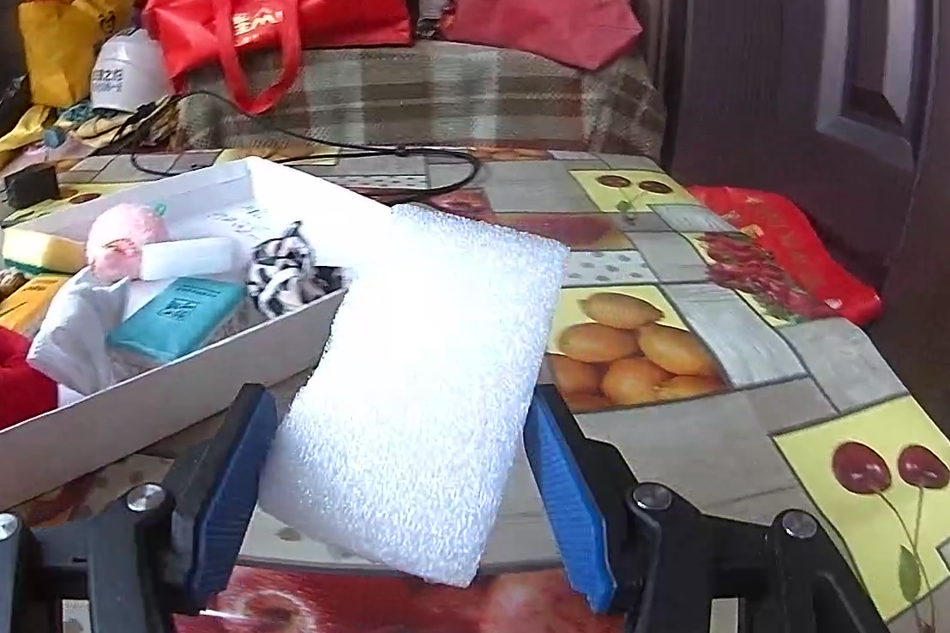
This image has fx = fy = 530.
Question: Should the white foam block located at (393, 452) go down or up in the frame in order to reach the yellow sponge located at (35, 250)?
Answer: up

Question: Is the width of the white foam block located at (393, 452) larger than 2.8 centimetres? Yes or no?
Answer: yes

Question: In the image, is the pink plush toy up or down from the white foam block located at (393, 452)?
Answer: up

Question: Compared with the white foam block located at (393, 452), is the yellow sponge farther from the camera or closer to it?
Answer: farther

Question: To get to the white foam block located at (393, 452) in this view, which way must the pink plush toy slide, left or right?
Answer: right

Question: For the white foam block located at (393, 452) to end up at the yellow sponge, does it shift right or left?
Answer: left

